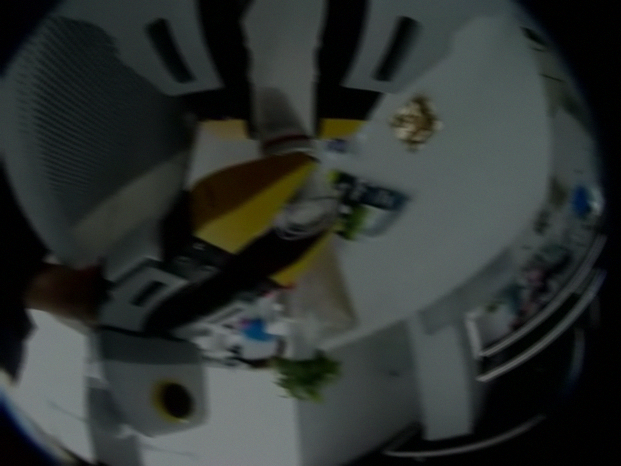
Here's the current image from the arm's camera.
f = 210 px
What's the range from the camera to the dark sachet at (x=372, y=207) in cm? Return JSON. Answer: {"estimate_cm": 29.0}
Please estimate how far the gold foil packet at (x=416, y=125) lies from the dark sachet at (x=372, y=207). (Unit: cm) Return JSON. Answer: {"estimate_cm": 13.8}
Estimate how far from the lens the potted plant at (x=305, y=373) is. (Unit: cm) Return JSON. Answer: {"estimate_cm": 75.4}
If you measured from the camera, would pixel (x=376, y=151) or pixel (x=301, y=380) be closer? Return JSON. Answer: {"estimate": "pixel (x=376, y=151)"}
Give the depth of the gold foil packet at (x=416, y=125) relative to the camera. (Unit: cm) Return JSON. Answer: {"estimate_cm": 19.4}
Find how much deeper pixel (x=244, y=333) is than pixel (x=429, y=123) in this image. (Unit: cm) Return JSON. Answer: {"estimate_cm": 41.5}
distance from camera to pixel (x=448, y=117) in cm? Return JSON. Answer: {"estimate_cm": 18.0}
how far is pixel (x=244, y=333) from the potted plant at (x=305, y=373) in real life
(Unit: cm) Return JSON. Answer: {"estimate_cm": 40.4}
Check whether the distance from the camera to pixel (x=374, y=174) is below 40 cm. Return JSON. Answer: {"estimate": true}
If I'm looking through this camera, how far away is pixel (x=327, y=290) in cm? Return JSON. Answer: {"estimate_cm": 12.1}
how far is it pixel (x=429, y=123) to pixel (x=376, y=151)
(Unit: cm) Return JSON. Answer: {"estimate_cm": 8.4}
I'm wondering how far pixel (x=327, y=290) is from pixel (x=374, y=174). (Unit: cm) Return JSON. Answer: {"estimate_cm": 18.9}
